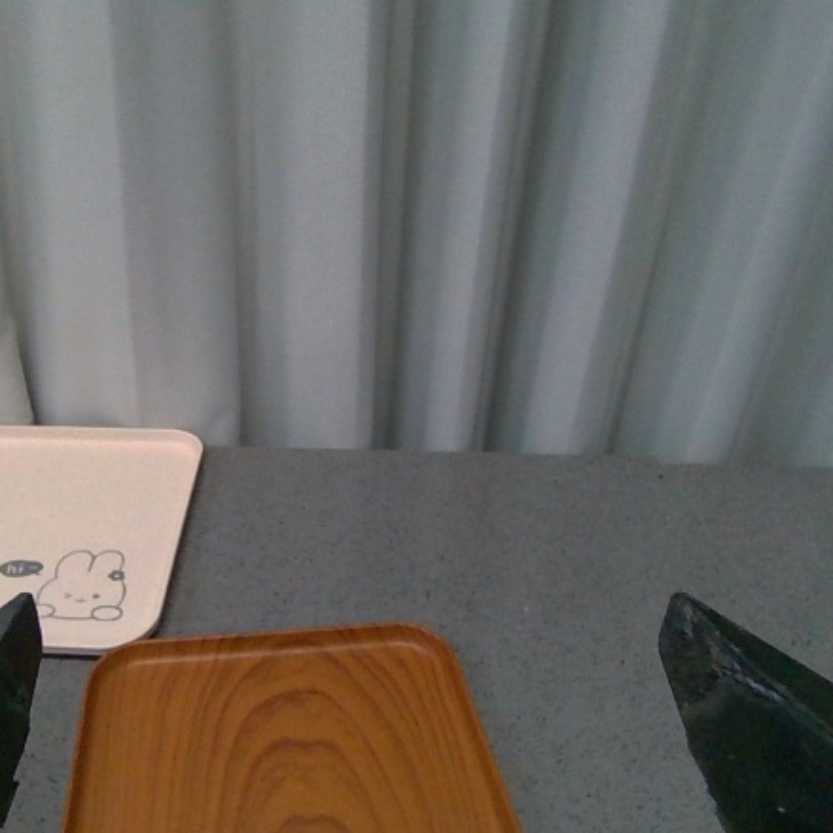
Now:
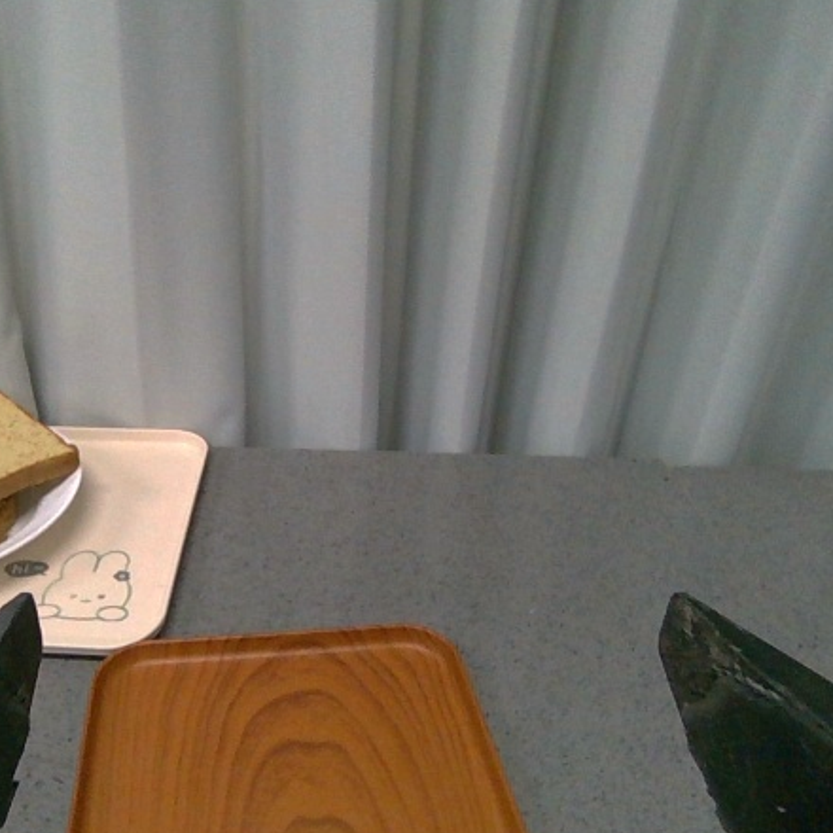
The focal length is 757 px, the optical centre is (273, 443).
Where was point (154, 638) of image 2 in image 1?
[148, 638]
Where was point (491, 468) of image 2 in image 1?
[486, 466]
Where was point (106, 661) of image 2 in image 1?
[101, 661]
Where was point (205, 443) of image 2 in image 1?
[200, 443]
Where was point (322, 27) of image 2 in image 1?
[315, 26]
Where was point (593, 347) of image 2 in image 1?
[587, 345]
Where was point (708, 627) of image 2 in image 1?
on the gripper
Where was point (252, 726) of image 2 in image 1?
[247, 725]
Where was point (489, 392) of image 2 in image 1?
[484, 390]
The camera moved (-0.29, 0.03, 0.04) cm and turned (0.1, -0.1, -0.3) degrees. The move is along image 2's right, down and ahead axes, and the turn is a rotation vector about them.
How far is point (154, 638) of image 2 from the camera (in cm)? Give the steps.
Match in image 1: (148, 638)
Lens distortion: small
Corrected for the turn = (148, 638) rotated by (-0.1, 0.1, 0.3) degrees = (148, 639)
Parallax in x = 148 − 154 = -6 px, too small to triangulate
Estimated depth ≈ 49.0 cm
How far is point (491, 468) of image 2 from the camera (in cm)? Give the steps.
Match in image 1: (486, 466)
Lens distortion: small
Corrected for the turn = (486, 466) rotated by (-0.1, 0.1, 0.3) degrees = (487, 468)
Parallax in x = 487 − 491 = -4 px, too small to triangulate
Estimated depth ≈ 67.2 cm
